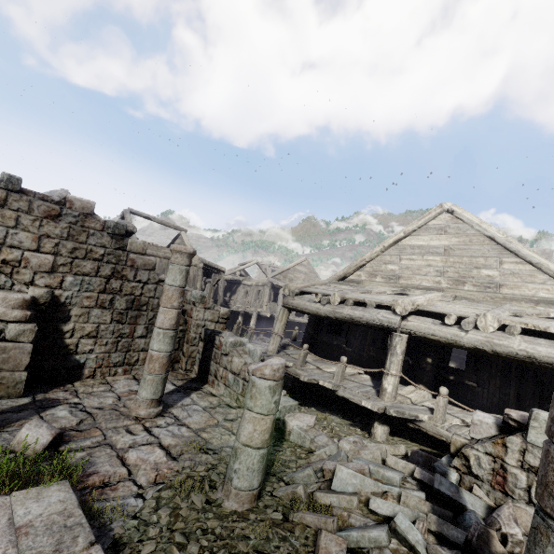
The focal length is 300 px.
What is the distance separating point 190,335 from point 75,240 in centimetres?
439

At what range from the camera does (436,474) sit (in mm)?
4473

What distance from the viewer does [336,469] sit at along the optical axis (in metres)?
4.62

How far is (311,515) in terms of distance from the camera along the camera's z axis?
13.2ft

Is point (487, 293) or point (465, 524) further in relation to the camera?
point (487, 293)

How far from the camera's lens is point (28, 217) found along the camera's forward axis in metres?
6.95

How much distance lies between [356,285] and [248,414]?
830 centimetres

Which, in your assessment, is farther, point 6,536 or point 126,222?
point 126,222

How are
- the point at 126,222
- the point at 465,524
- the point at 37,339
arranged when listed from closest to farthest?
the point at 465,524 → the point at 37,339 → the point at 126,222

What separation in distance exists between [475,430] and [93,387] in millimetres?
8513

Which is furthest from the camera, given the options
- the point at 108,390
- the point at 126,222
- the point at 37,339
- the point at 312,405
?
the point at 312,405

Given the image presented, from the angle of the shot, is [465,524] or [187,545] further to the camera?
[465,524]

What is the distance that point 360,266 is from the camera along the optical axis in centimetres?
1209

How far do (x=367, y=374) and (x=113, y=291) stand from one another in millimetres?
8559

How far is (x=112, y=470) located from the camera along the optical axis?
4659 millimetres

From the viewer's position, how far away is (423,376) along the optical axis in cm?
888

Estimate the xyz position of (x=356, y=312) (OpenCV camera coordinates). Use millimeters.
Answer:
(2374, 1089, 8906)

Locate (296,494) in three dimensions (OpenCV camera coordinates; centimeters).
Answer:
(29, 329, 443)

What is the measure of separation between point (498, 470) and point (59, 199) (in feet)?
33.6

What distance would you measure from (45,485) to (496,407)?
9.80 metres

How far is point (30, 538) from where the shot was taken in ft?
9.44

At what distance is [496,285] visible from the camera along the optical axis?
342 inches

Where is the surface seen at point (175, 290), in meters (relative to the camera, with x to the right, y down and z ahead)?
(-2.35, 0.33, 6.88)
